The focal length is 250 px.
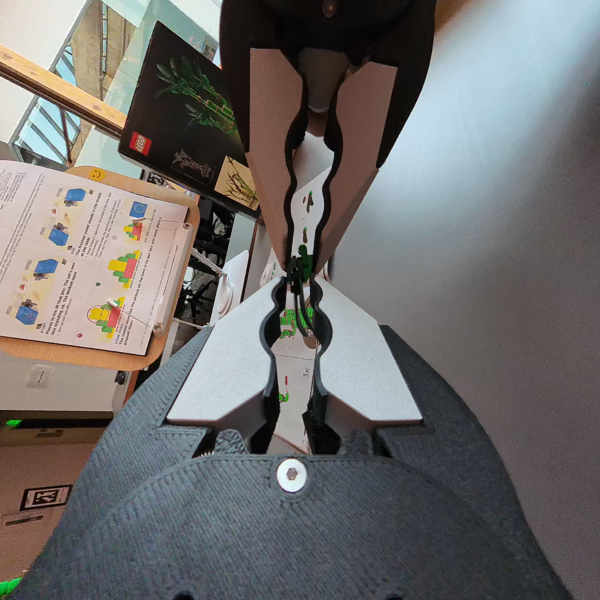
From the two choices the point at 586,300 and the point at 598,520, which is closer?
the point at 598,520

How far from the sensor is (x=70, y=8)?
3.504 metres

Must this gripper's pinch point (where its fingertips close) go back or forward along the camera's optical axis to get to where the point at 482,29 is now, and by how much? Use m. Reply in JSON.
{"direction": "forward", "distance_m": 0.085}

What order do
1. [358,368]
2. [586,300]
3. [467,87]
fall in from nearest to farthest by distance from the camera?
1. [358,368]
2. [586,300]
3. [467,87]

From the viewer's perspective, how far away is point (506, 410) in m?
0.153

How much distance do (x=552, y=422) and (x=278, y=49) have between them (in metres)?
0.231

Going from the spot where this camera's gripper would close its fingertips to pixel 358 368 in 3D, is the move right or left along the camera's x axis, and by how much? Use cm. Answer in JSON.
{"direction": "right", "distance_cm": 1.9}

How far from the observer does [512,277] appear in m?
0.168

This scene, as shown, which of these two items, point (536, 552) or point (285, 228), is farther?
point (285, 228)

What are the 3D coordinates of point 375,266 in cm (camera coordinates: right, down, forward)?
(7.9, -3.6, 26.5)

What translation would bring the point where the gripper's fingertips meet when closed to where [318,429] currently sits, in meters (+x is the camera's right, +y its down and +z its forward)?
(0.019, 0.144, 0.098)

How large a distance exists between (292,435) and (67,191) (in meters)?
0.538

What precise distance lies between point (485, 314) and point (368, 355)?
14.1 cm

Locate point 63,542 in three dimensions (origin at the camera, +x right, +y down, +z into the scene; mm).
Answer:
(-42, 43, 45)

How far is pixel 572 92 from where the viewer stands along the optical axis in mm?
168

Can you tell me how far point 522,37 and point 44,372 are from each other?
488.8cm

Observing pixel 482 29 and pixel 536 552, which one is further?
pixel 482 29

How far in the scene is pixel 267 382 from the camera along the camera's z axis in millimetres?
74

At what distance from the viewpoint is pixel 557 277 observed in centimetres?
15.0

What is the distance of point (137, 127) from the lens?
38.0 cm

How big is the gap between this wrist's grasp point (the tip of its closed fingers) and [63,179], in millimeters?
529

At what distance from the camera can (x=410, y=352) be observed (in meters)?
0.083

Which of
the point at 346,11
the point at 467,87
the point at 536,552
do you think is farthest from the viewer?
the point at 467,87

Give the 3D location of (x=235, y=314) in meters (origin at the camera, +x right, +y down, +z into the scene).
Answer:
(-0.026, 0.006, 0.102)

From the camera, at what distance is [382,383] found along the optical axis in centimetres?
7.3

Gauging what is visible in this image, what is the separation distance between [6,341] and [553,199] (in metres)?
0.650

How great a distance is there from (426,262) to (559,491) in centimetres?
16.2
